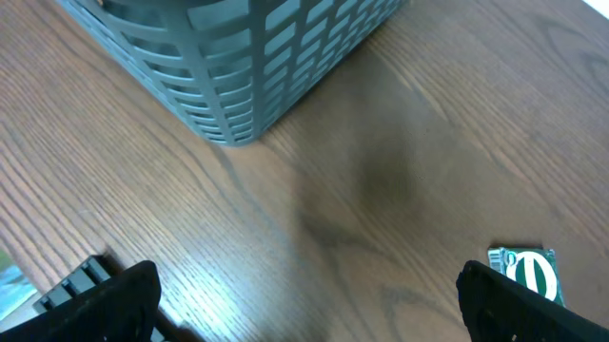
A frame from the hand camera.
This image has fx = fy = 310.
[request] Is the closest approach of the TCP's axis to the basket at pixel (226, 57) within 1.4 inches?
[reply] No
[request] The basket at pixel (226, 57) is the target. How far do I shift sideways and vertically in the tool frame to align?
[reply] Left: 41 millimetres, up: 55 millimetres
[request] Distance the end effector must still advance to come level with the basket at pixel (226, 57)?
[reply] Around 100 millimetres
